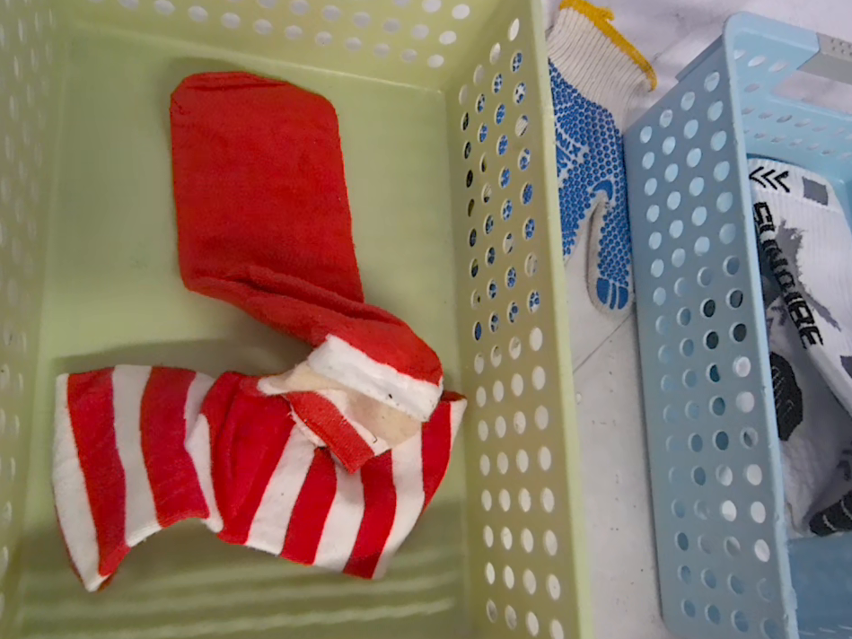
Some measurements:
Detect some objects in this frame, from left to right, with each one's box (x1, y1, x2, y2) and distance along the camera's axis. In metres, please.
- red striped sock: [54, 366, 466, 590], 0.220 m
- red christmas stocking: [171, 73, 442, 472], 0.284 m

